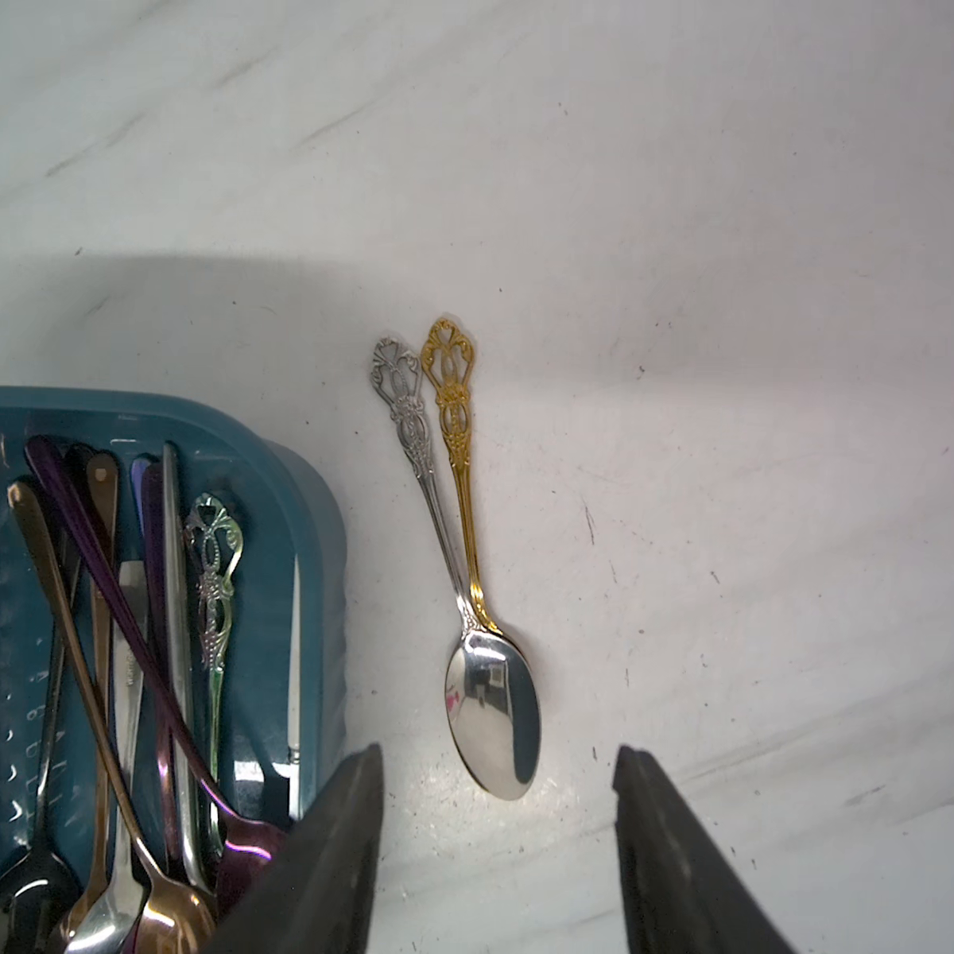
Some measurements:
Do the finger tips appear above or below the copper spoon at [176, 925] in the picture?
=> above
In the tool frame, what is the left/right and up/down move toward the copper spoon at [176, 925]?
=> left: 4.8 inches / down: 5.7 inches
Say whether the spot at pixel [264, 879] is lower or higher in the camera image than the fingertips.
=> lower
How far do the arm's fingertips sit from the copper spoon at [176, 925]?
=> 7.7 inches
